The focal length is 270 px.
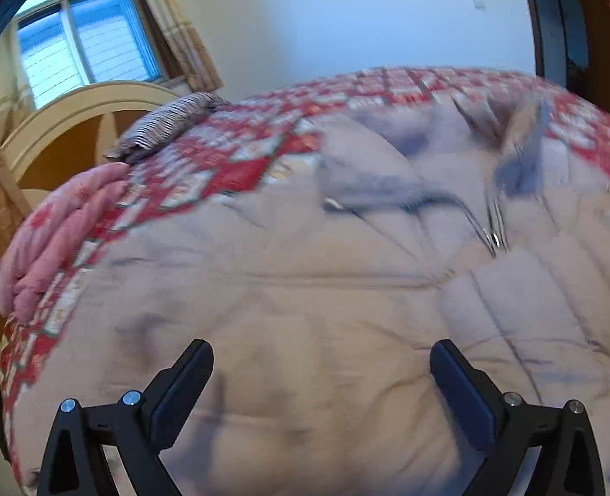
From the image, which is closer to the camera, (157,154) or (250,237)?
(250,237)

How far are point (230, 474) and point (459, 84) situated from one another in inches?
34.24

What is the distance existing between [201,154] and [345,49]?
163.9cm

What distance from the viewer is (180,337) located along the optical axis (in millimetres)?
142

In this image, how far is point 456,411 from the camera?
0.068 metres

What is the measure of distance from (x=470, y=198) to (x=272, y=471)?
0.217m

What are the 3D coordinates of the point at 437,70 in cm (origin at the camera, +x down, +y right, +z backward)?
(-70.3, 49.5, -76.6)

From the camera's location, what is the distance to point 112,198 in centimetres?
58.9

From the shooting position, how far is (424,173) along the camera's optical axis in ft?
0.704

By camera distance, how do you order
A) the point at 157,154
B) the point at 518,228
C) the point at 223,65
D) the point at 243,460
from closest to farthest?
the point at 243,460 → the point at 518,228 → the point at 157,154 → the point at 223,65

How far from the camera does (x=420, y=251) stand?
0.517 feet

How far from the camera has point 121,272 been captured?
0.188 meters

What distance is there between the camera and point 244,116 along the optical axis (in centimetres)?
80.6

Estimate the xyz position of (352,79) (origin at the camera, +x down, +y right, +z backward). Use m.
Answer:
(-0.638, 0.168, -0.841)

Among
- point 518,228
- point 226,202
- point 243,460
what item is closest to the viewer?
point 243,460

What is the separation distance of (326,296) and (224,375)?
67 millimetres

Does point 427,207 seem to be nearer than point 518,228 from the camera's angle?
No

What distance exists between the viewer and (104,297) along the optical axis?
178mm

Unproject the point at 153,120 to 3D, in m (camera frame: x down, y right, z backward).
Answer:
(-0.571, -0.677, -0.938)

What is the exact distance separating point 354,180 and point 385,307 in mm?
101

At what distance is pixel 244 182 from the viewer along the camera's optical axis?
0.366 metres

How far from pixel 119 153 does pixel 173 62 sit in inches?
35.36

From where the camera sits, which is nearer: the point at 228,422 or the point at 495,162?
the point at 228,422
